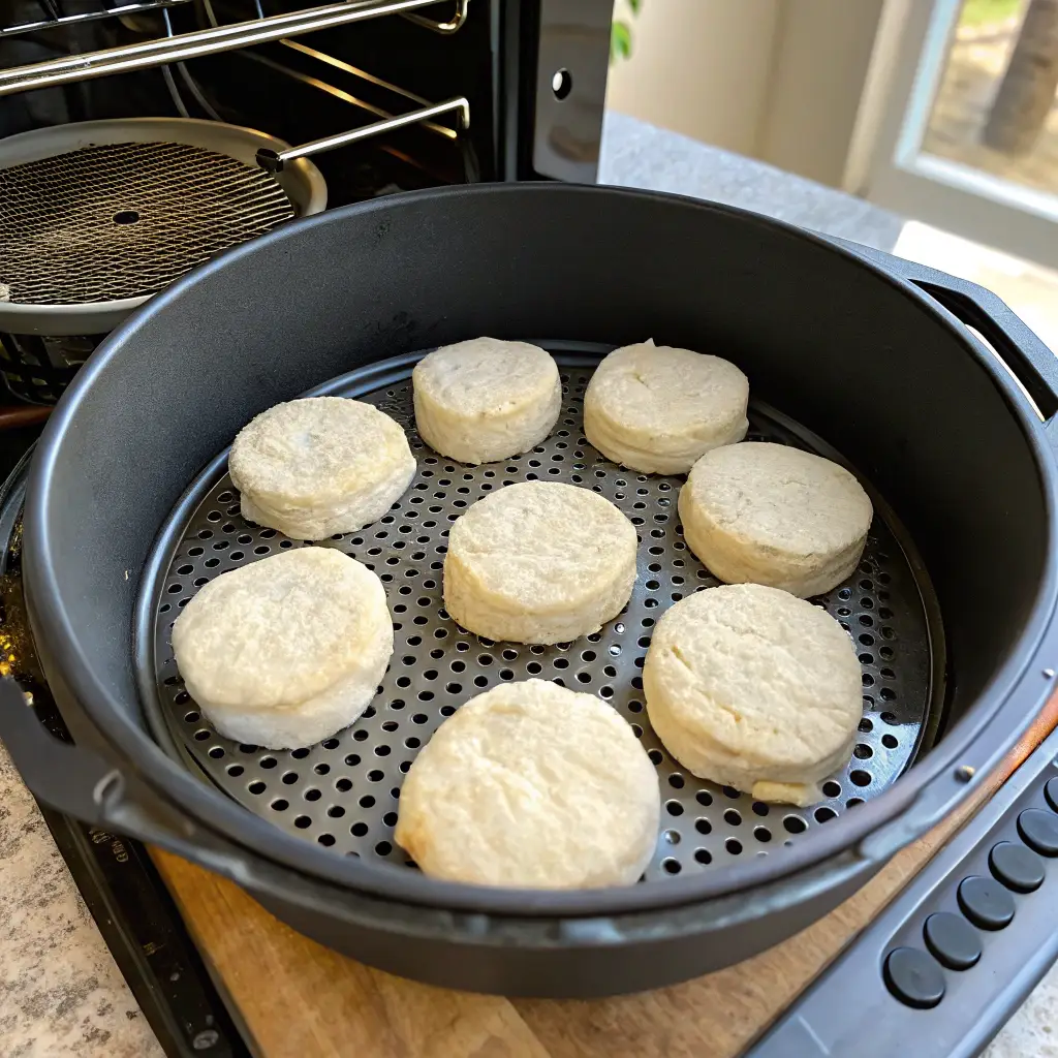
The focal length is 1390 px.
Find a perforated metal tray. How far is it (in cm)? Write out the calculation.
Position in the image: (467, 661)
Edge pixels: (143, 623), (936, 661)
Apparent span = √((936 − 143)² + (661 − 623)²) = 794 px
True span ≈ 22.8 cm
Distance = focal length × true span / apparent span = 1390 × 22.8 / 794 = 39.9 cm
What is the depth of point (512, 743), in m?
0.349
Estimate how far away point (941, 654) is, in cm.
40.2
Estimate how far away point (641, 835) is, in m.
0.332
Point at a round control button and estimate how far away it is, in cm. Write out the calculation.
Position in the image: (913, 977)
Edge pixels: (890, 953), (937, 1002)
Apparent span = √((937 − 890)² + (1002 − 953)²) = 68 px
True span ≈ 1.6 cm
Distance = focal length × true span / apparent span = 1390 × 1.6 / 68 = 32.7 cm
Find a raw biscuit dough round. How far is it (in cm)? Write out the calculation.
Position in the image: (532, 794)
Edge pixels: (401, 796), (657, 791)
Apparent span = √((657 − 401)² + (796 − 791)²) = 256 px
True span ≈ 6.2 cm
Distance = focal length × true span / apparent span = 1390 × 6.2 / 256 = 33.7 cm
